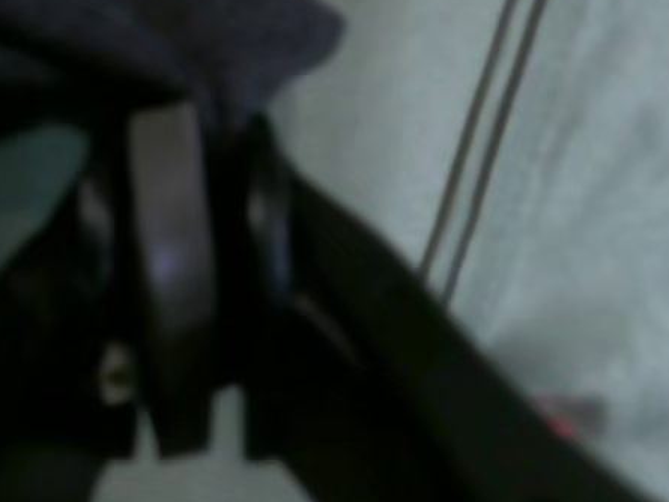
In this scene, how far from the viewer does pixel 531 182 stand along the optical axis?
209mm

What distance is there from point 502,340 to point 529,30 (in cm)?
7.5

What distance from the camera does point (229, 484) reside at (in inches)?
8.20

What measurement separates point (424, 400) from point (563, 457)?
11 millimetres

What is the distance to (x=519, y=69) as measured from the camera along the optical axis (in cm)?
20.4

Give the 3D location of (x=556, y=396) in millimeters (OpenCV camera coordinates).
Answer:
(54, 36, 218)

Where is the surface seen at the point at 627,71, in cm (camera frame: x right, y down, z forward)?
(6.9, -4.3, 21.0)

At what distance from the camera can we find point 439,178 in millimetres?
205

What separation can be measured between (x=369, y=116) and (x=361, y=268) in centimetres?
11.9

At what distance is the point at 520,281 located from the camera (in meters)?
0.212

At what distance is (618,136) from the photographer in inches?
8.34

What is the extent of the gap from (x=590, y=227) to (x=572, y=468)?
157 millimetres

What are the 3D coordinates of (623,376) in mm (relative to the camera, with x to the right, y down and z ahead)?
(71, 31, 221)

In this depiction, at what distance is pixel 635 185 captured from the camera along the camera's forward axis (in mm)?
214

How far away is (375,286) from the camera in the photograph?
8.3 centimetres

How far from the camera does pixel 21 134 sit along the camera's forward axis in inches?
6.98
